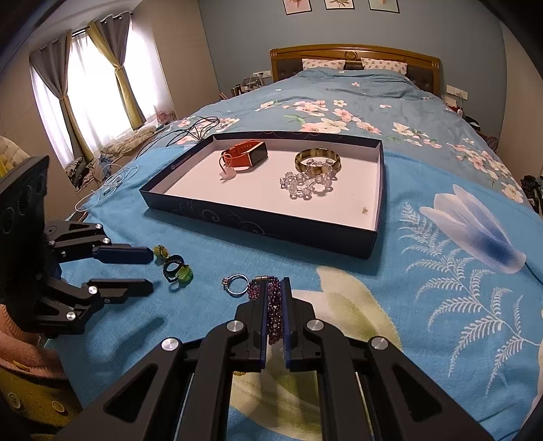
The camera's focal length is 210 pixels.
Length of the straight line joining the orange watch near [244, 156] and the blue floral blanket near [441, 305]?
0.282 m

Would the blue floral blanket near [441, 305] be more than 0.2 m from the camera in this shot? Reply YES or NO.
NO

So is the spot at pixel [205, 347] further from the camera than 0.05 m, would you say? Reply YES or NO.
YES

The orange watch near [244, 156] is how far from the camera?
0.273 m

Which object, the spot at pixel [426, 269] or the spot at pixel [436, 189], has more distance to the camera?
the spot at pixel [436, 189]

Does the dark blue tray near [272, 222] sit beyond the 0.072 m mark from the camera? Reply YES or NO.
YES

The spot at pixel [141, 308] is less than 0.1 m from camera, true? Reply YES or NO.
NO

